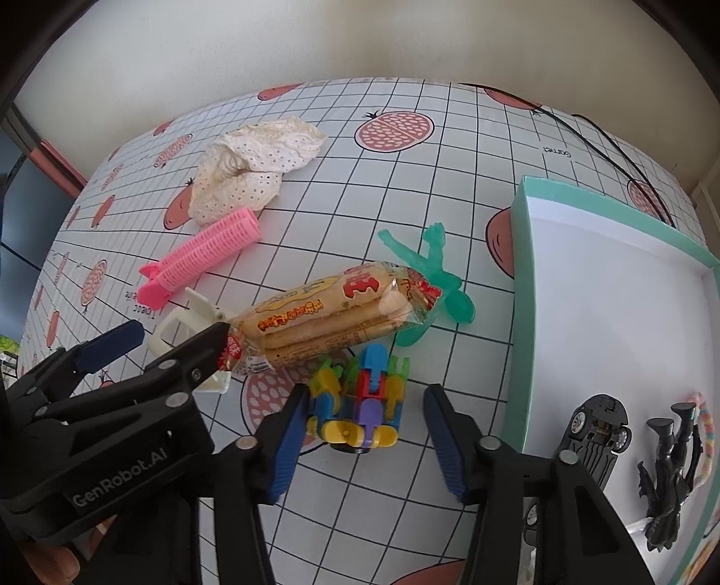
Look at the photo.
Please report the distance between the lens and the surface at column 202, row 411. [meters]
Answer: 0.138 m.
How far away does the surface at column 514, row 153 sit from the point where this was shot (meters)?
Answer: 0.163 m.
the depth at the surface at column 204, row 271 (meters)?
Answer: 0.170 m.
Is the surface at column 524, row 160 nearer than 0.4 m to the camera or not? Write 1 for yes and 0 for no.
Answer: 1
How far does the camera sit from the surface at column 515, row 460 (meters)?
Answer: 0.064 m.
